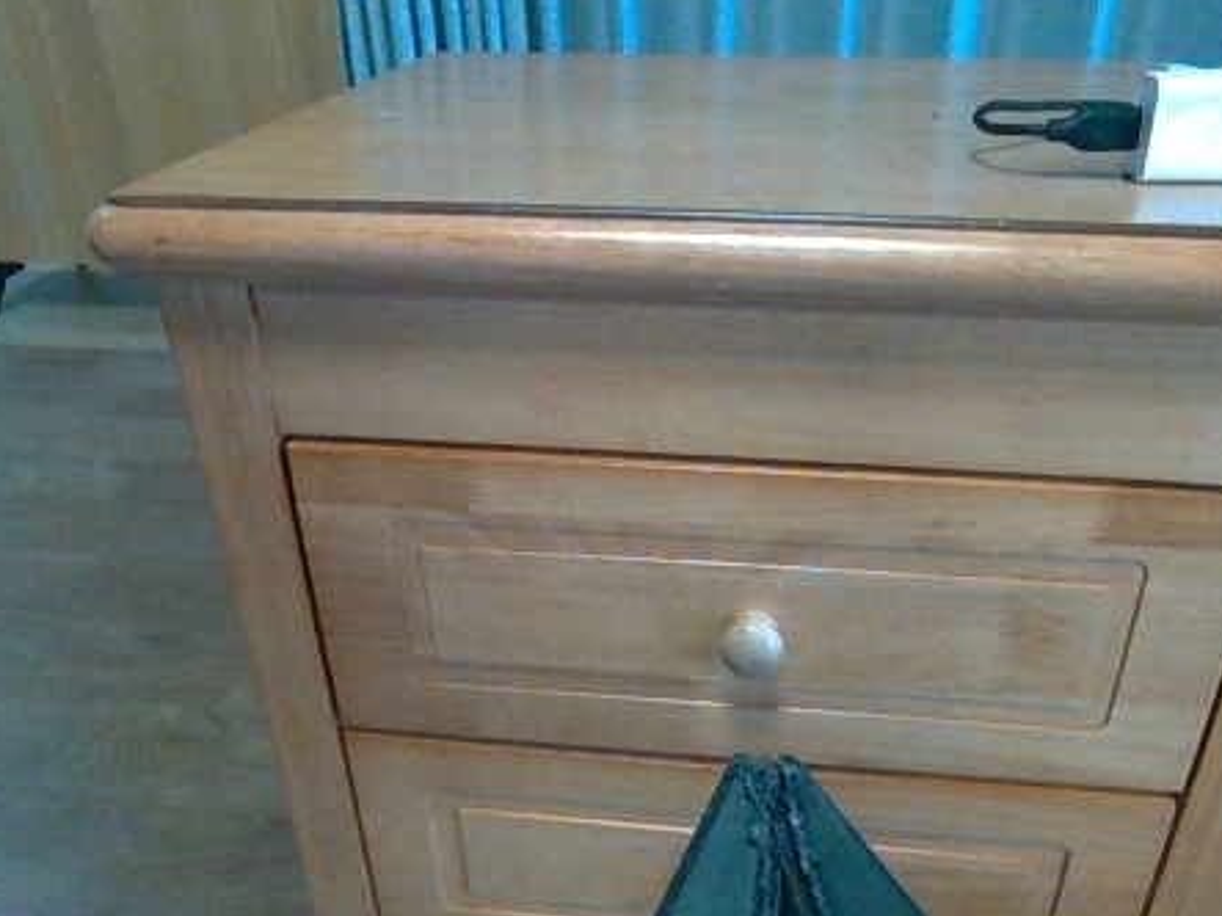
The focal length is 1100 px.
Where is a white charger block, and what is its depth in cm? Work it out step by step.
Location: (1212, 122)
Opposite edges: (1209, 70), (1209, 180)
Apparent size = 180 − 70 = 110 px
Physical size ≈ 3.8 cm
Distance = focal length × physical size / apparent size = 1100 × 3.8 / 110 = 38.0 cm
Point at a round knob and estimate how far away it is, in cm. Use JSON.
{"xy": [751, 646], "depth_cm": 43.1}
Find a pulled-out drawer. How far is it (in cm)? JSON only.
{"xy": [862, 619], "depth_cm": 43.9}
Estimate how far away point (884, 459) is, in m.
0.402
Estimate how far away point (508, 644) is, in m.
0.470
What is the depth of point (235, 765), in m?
0.875
